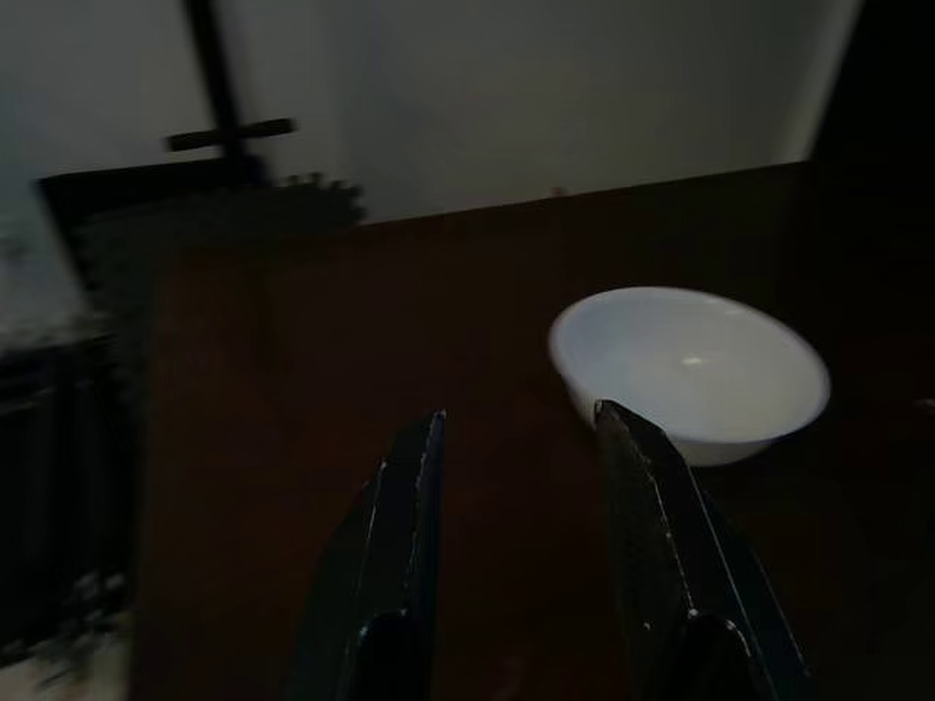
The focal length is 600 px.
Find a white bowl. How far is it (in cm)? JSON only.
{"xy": [722, 376], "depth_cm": 39.5}
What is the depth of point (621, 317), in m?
0.418
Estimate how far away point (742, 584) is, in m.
0.069
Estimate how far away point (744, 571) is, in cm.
7.1
